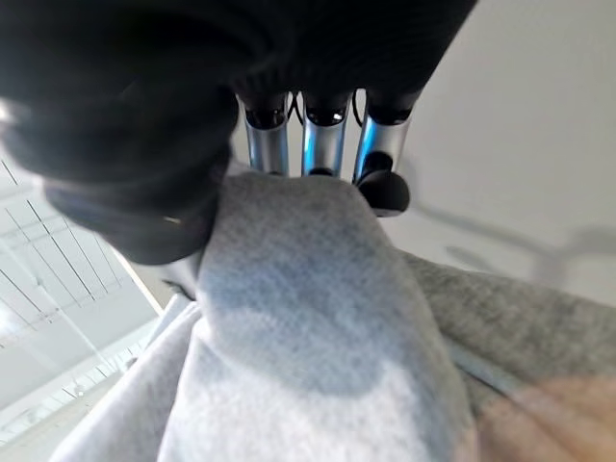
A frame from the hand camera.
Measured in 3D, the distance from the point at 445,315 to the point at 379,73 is 6.4 centimeters.
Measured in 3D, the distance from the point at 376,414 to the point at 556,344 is 4.9 centimeters.
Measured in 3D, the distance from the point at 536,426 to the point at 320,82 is 8.9 centimeters.
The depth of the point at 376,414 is 6.6 centimeters.
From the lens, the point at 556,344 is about 7.4 centimeters away.
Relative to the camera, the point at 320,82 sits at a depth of 7.1 centimeters.
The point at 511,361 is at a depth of 7.3 centimeters.
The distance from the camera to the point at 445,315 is 8.4 centimeters.
